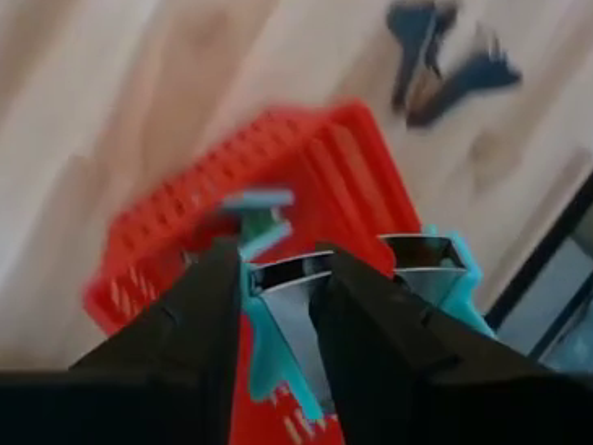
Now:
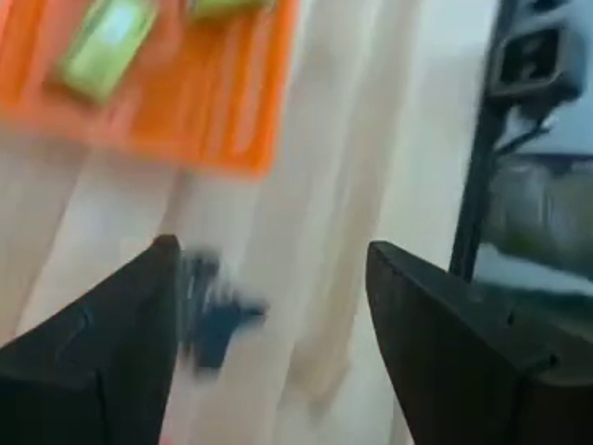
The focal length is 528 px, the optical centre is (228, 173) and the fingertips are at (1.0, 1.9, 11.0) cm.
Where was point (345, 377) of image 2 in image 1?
[512, 169]
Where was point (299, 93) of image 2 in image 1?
out of view
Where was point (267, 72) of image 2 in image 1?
out of view
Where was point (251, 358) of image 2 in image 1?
[449, 128]
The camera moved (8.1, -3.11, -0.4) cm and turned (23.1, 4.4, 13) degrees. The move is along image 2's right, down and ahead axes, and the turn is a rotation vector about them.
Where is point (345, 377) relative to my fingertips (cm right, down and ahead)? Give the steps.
In image 1: (512, 169)
Lens distortion: small
Corrected for the turn = (512, 169) rotated by (-23.1, -4.4, -13) degrees = (492, 324)
Disparity in x = 492 - 345 = 147 px
Pixels from centre = 492 - 228 = 264 px
Depth = (focal length × move right - pixels from centre × move ahead) / disparity = (528 × 8.1 - 264 × (-0.4)) / 147 = (4276.8 - (-105.6)) / 147 = 4382.4 / 147 = 29.8 cm
Right of the camera = (x - centre x) × depth / focal length = (345 - 228) × 29.8 / 528 = 6.6 cm
Down from the camera = (y - centre y) × depth / focal length = (377 - 173) × 29.8 / 528 = 11.5 cm
From the fingertips = (right, down, depth) - fingertips = (6.6, 11.5, 29.8) - (1.0, 1.9, 11.0) = (5.6, 9.6, 18.8) cm
Between the fingers? no
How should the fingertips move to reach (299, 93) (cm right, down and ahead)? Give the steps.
In image 1: out of view, so can't triangulate
Estimated depth ≈ 29.2 cm
Right of the camera = (x - centre x) × depth / focal length = (299 - 228) × 29.2 / 528 = 3.9 cm
Down from the camera = (y - centre y) × depth / focal length = (93 - 173) × 29.2 / 528 = -4.4 cm
From the fingertips = (right, down, depth) - fingertips = (3.9, -4.4, 29.2) - (1.0, 1.9, 11.0) = (2.9, -6.3, 18.2) cm
Between the fingers? no
